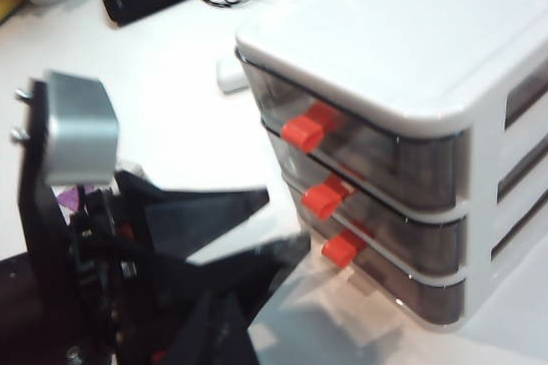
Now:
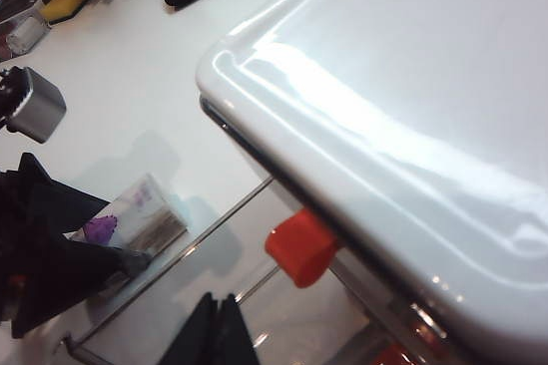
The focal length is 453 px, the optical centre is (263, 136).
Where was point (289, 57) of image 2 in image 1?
[310, 28]
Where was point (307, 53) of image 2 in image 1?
[322, 26]
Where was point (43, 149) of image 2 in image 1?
out of view
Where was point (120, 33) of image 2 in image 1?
[59, 43]
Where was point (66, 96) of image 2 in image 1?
[4, 97]
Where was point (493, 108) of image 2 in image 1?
[434, 46]
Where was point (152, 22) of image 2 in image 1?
[94, 35]
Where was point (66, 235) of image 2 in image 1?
hidden
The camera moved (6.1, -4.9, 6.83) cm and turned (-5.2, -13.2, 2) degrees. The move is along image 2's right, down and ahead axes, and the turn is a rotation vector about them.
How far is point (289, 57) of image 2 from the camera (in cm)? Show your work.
In image 1: (310, 28)
Lens distortion: small
Corrected for the turn = (310, 28) rotated by (5.2, 13.2, -2) degrees = (418, -27)
Shift in x = 418 - 289 = 129 px
Pixels from centre = 418 - 263 = 155 px
Depth = (focal length * move right - pixels from centre * move ahead) / shift = (453 * 6.1 - 155 * 6.83) / 129 = (2763.3 - 1058.65) / 129 = 1704.65 / 129 = 13.2 cm
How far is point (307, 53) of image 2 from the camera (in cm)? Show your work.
In image 1: (322, 26)
Lens distortion: small
Corrected for the turn = (322, 26) rotated by (5.2, 13.2, -2) degrees = (432, -31)
Shift in x = 432 - 307 = 125 px
Pixels from centre = 432 - 263 = 169 px
Depth = (focal length * move right - pixels from centre * move ahead) / shift = (453 * 6.1 - 169 * 6.83) / 125 = (2763.3 - 1154.27) / 125 = 1609.03 / 125 = 12.9 cm
